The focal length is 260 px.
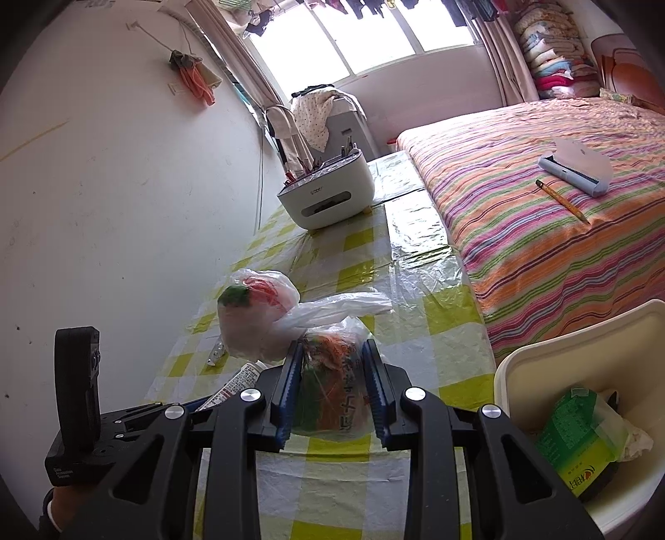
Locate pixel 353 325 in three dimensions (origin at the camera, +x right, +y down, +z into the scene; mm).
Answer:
(11, 21, 127)

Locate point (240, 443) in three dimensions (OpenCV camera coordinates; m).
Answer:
(-0.024, 0.042, 0.054)

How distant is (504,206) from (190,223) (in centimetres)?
95.6

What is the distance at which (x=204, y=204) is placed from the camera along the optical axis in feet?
3.000

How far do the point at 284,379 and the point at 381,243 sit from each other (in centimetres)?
34.4

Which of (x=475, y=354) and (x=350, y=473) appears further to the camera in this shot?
(x=475, y=354)

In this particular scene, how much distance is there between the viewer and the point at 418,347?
0.728 ft

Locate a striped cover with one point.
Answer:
(540,208)

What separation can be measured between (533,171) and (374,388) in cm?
49.2

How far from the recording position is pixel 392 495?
0.127m

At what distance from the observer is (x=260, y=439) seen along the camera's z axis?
0.063 m

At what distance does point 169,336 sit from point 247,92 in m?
1.596

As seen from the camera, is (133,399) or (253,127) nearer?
(133,399)

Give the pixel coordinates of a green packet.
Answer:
(577, 436)

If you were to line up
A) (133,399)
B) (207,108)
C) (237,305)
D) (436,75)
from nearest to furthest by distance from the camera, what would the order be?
(237,305) < (133,399) < (207,108) < (436,75)

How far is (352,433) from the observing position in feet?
0.324

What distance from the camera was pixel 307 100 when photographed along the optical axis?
170.5cm

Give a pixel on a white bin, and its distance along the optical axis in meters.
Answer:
(540, 362), 0.145 meters

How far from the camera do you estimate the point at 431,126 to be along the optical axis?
109.5 centimetres

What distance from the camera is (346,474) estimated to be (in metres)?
0.154
